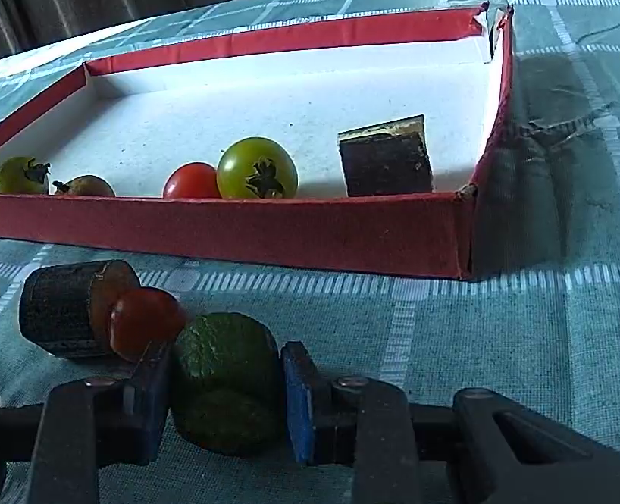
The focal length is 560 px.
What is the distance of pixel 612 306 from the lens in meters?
0.163

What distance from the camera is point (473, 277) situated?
191 mm

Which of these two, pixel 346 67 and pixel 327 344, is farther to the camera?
pixel 346 67

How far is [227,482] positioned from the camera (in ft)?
0.463

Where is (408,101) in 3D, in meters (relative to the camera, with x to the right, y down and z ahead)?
(0.055, -0.081, 0.300)

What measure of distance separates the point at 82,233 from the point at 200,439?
0.495 feet

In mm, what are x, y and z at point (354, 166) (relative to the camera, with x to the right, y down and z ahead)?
(17, -31, 208)

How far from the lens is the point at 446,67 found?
12.66 inches

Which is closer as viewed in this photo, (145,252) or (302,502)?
(302,502)

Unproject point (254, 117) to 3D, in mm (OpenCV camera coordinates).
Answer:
(-32, -79, 327)

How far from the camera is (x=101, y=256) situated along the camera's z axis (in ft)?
0.812

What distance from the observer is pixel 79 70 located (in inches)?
16.12

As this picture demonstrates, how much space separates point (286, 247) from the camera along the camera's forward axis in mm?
203

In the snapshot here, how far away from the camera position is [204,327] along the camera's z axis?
0.442 feet

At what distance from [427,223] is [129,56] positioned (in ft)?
1.035

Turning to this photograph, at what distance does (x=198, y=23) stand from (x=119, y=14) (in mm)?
774

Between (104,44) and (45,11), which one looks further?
(45,11)

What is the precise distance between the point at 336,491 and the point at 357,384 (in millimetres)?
54

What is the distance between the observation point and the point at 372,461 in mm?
72

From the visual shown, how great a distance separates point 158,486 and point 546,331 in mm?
123

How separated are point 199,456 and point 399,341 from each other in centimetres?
7.0

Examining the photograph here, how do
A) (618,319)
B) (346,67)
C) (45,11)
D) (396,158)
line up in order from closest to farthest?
1. (618,319)
2. (396,158)
3. (346,67)
4. (45,11)

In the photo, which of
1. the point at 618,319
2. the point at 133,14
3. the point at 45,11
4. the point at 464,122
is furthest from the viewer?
the point at 133,14
